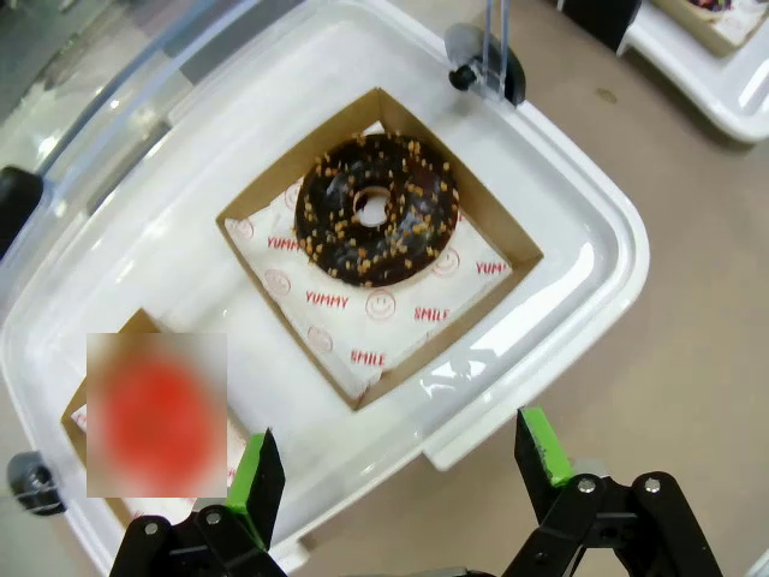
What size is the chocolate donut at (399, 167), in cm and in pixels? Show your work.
Physical span ≈ 8.9 cm
Endpoints: (296, 210), (457, 210)
Span in the image = 457 − 296 = 161 px
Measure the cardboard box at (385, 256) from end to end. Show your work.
Physical span ≈ 14.6 cm
Endpoints: (293, 146), (455, 340)
Span in the image = √((455 − 293)² + (340 − 146)²) = 253 px
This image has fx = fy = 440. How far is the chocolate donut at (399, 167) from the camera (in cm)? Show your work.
Depth = focal length × physical span / span in the image = 440 × 8.9 / 161 = 24.3 cm
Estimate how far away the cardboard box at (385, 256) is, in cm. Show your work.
Depth = focal length × physical span / span in the image = 440 × 14.6 / 253 = 25.4 cm
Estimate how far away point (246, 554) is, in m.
0.082
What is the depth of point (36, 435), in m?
0.266
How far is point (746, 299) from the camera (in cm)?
22.2
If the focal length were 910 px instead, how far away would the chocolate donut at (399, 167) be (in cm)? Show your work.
Depth = focal length × physical span / span in the image = 910 × 8.9 / 161 = 50.3 cm
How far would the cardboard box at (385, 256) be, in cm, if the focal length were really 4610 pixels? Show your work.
Depth = focal length × physical span / span in the image = 4610 × 14.6 / 253 = 266.0 cm
